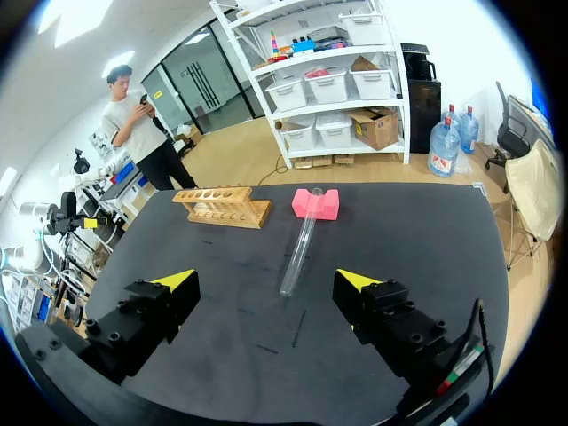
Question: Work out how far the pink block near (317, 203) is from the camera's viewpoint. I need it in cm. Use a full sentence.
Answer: The pink block near (317, 203) sits 34.0 cm from the camera.

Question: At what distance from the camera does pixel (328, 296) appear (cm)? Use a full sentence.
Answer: Pixel (328, 296) is at a depth of 24.3 cm.

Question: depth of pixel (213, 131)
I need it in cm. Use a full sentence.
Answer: Measured from the camera, pixel (213, 131) is 402.2 cm away.

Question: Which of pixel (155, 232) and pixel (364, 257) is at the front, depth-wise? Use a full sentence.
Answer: Of pixel (155, 232) and pixel (364, 257), the shallower in depth is pixel (364, 257).

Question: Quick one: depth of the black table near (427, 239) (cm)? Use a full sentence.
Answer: The black table near (427, 239) sits 23.0 cm from the camera.

